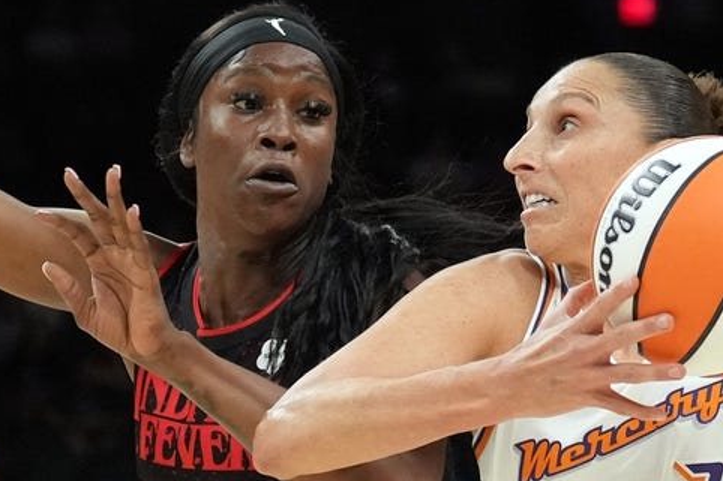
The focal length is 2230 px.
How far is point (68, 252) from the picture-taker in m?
4.77

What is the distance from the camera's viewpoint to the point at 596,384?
3.41 m

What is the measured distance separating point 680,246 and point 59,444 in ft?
45.8

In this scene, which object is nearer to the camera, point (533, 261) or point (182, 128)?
point (533, 261)

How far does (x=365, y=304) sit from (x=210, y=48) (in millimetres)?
686

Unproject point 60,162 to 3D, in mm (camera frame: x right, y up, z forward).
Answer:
(-2593, 672, 19284)

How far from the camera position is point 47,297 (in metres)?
4.87

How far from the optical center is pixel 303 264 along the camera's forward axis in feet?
15.0

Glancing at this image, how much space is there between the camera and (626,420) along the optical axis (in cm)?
394

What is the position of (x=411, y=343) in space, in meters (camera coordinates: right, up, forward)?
(0.09, -0.18, 3.81)

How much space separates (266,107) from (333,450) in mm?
1135

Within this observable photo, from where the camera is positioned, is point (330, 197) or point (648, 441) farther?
point (330, 197)

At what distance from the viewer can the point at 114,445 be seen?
1710 centimetres

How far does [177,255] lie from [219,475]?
2.17 ft

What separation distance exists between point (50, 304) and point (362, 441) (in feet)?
5.05

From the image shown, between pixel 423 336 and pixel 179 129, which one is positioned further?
pixel 179 129

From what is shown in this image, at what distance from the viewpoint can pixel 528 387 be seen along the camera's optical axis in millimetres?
3434

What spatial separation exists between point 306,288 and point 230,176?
28cm

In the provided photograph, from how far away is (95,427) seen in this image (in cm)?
1711

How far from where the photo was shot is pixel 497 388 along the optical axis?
11.4 feet

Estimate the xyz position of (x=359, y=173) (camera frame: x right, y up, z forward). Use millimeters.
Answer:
(-5, 150, 4977)
